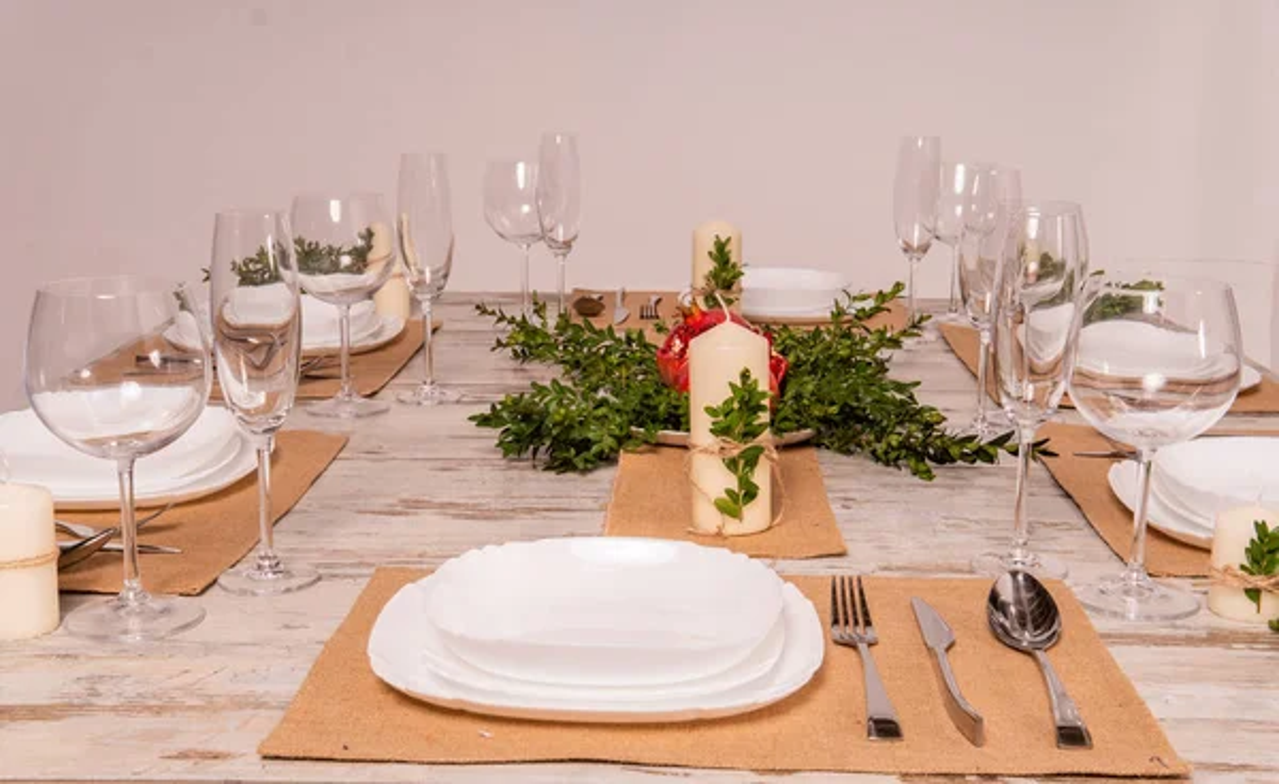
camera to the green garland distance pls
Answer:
198 cm.
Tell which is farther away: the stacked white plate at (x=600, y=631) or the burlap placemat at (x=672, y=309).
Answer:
The burlap placemat.
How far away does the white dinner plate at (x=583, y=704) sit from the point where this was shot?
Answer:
139 cm.
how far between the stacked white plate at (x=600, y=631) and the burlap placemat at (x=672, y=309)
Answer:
128 cm.
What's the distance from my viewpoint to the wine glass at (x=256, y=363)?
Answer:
158 cm.
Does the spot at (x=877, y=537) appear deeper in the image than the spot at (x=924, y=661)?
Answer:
Yes.
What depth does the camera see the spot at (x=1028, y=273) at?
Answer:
159 cm.
